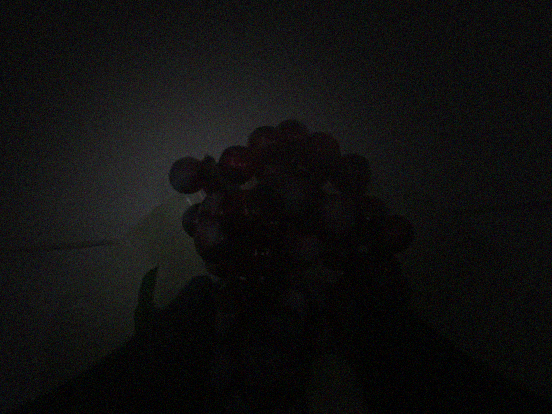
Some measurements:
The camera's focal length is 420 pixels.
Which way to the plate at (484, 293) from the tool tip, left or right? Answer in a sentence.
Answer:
The plate at (484, 293) lies to the gripper's right.
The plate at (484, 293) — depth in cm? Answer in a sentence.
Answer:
The distance between the lens and the plate at (484, 293) is 21 centimetres.
